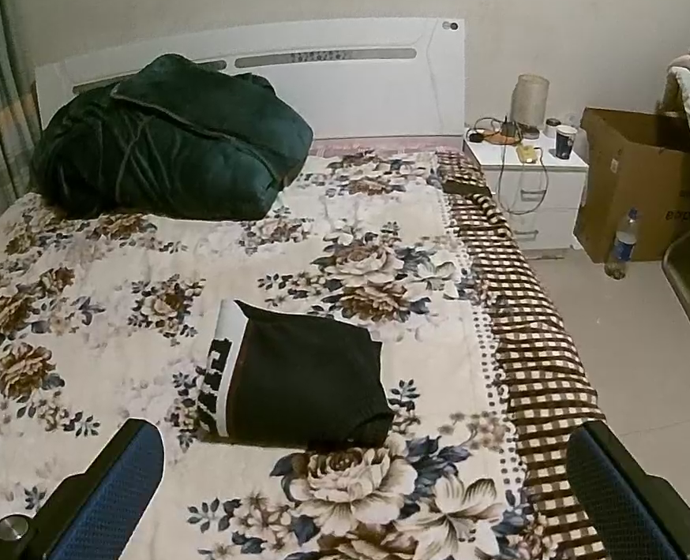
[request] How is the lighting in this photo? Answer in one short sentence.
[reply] The room is lit by fairly dim, soft indoor light.
[request] How far into the scene is the cardboard box at (633,184), counting from the camera, in centimeters? Reply in plain English.
[reply] Somewhere near 169 cm.
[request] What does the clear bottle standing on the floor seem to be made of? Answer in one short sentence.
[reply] It seems to be made of clear plastic.
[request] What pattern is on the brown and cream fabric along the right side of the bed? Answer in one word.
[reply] Checkered
